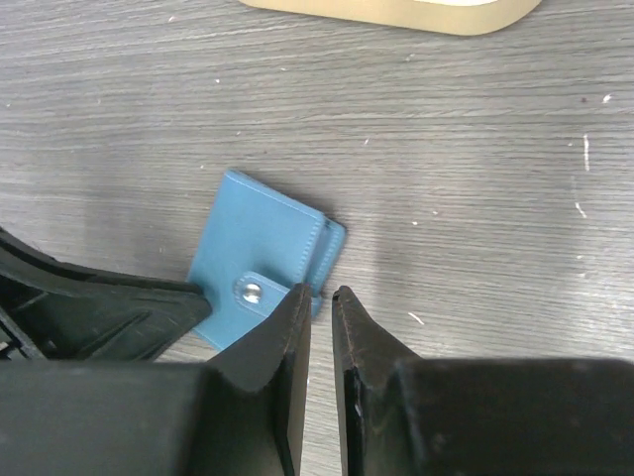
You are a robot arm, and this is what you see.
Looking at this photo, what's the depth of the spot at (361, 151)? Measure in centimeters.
23.3 cm.
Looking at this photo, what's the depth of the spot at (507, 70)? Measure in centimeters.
20.4 cm.
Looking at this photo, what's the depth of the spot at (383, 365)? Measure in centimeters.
7.8 cm.
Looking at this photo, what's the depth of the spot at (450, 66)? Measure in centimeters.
21.3 cm.
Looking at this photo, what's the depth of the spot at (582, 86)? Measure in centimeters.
19.3 cm.
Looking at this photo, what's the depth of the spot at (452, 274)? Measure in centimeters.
21.9 cm.
